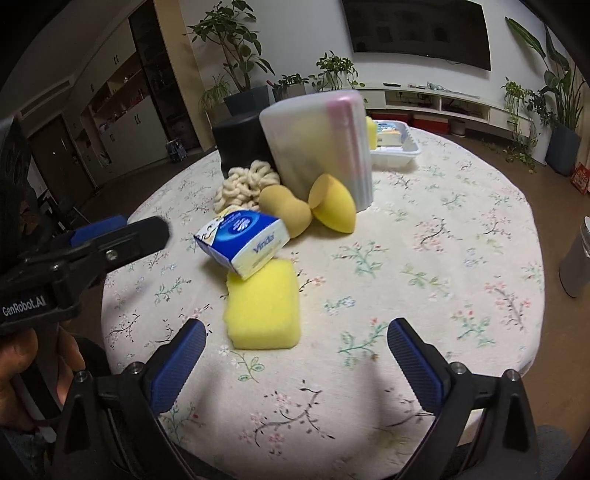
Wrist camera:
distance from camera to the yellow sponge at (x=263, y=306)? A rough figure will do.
The depth is 15 cm.
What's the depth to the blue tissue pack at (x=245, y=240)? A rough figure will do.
16 cm or so.
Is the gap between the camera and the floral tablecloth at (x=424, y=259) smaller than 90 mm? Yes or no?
No
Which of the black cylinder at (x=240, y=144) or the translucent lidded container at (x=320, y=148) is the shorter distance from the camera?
It's the translucent lidded container.
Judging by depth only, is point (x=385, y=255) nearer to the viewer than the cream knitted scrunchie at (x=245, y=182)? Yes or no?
Yes
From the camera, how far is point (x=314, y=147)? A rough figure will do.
Approximately 20 cm.
